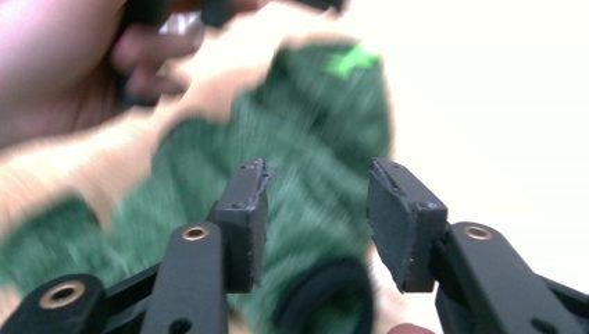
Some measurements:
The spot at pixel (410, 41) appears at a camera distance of 23.0 cm.
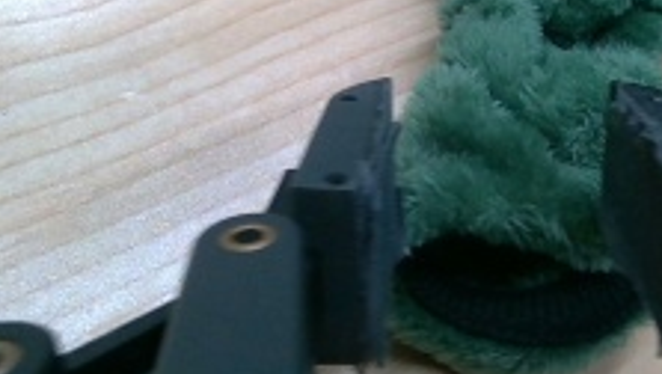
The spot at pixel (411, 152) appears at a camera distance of 10.3 cm.
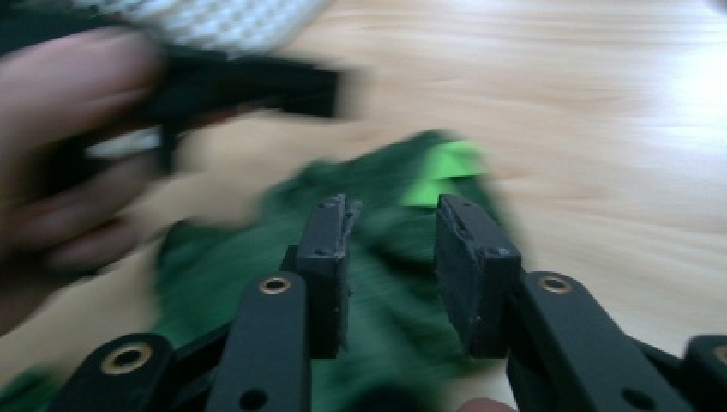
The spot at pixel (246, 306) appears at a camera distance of 6.5 cm.
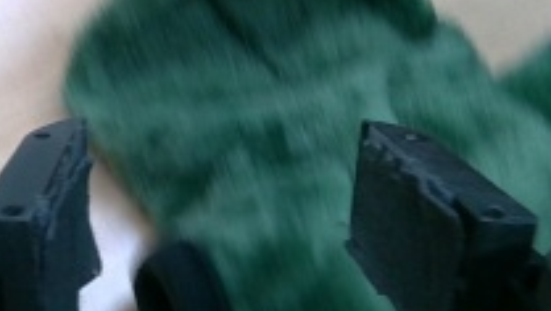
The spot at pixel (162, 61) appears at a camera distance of 17.3 cm.
